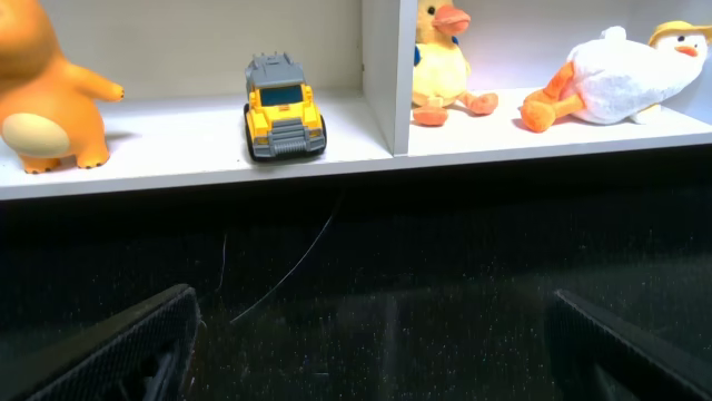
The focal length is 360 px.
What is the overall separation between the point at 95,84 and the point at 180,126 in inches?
3.27

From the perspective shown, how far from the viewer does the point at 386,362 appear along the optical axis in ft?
0.806

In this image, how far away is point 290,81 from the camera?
268mm

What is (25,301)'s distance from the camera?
300 millimetres

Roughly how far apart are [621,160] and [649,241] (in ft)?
0.558

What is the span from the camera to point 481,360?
0.802 feet

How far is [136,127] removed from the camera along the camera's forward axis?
36.1 centimetres

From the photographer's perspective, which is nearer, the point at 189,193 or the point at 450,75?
the point at 450,75

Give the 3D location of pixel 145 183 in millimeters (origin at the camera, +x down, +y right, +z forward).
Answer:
(-14, -160, 283)

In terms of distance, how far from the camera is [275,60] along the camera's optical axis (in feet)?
0.938

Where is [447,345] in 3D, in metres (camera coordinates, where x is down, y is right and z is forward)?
(0.102, 0.071, 0.255)

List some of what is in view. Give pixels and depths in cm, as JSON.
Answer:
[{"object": "white plush bird", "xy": [617, 82], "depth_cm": 30.8}, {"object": "plush duck", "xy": [446, 56], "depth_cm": 34.7}, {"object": "yellow truck", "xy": [283, 111], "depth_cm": 27.3}, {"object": "orange duck", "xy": [45, 90], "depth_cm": 26.3}, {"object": "white shelf", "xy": [167, 145], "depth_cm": 32.3}]

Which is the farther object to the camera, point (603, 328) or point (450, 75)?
point (450, 75)

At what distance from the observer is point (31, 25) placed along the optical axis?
0.243 m

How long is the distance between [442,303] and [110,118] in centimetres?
38.3

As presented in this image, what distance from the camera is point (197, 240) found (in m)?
0.363

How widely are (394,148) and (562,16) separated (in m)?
0.287
